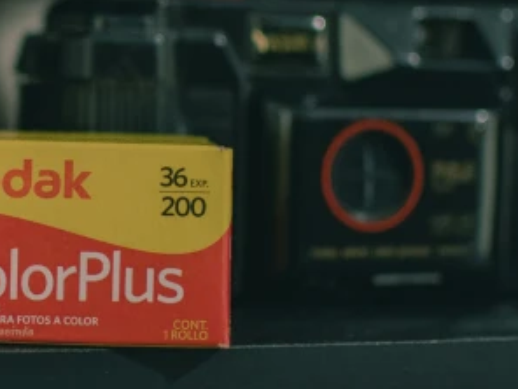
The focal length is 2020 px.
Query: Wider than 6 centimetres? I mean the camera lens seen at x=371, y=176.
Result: No
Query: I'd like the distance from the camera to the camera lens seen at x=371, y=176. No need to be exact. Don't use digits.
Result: Forty-two centimetres
